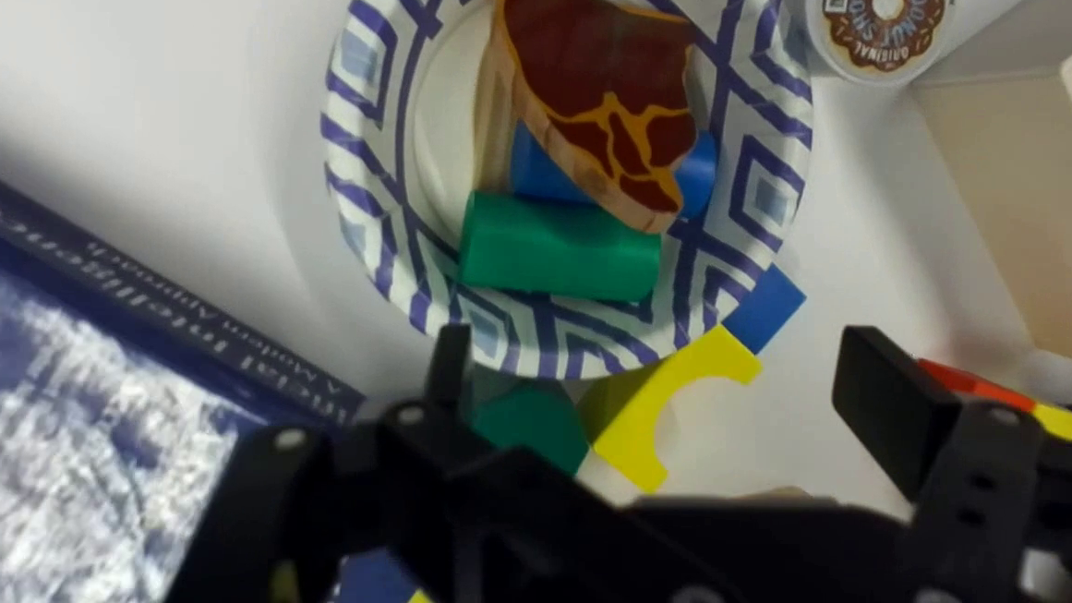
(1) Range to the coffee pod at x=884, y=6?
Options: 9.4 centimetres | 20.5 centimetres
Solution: 20.5 centimetres
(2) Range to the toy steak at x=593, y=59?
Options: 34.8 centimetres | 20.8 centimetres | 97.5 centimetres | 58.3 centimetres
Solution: 20.8 centimetres
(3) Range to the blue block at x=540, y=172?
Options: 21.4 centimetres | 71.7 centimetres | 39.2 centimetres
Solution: 21.4 centimetres
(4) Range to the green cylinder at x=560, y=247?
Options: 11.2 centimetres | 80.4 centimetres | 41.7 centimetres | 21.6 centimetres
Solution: 21.6 centimetres
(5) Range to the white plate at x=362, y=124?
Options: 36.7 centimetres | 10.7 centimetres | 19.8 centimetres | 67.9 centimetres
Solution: 19.8 centimetres
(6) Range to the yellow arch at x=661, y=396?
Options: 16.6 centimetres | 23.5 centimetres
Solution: 23.5 centimetres
